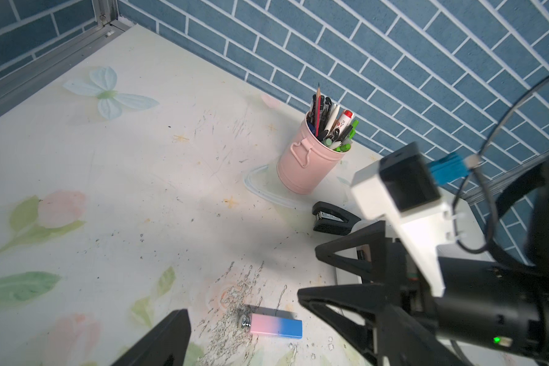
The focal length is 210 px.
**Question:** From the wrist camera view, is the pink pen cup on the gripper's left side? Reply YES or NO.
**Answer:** NO

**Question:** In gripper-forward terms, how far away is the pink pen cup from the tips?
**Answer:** 26.7cm

